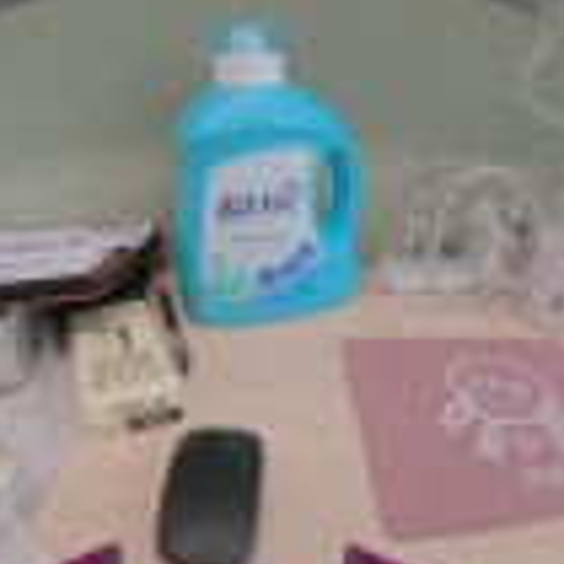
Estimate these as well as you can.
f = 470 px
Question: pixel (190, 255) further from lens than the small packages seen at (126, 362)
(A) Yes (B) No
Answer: A

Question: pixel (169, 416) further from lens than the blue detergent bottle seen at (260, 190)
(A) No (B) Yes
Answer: A

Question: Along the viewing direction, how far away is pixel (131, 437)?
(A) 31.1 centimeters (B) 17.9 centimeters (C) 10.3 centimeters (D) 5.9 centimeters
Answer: A

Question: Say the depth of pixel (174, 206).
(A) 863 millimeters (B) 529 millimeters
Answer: B

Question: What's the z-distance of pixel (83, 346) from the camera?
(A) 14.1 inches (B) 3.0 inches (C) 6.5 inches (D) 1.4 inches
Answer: A

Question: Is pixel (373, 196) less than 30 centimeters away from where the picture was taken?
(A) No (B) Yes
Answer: A

